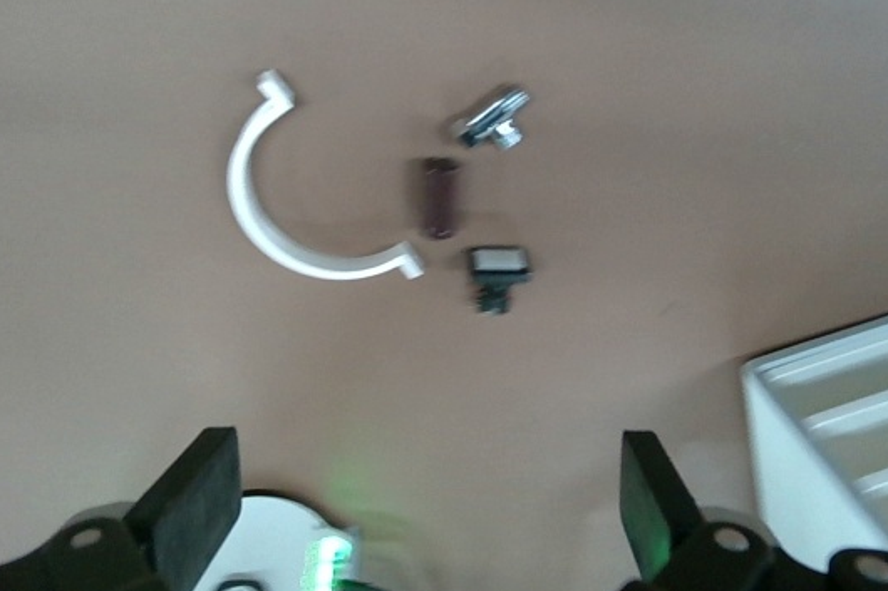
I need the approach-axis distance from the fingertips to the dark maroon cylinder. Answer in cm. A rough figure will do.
34cm
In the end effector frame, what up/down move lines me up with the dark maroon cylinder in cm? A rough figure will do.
7cm up
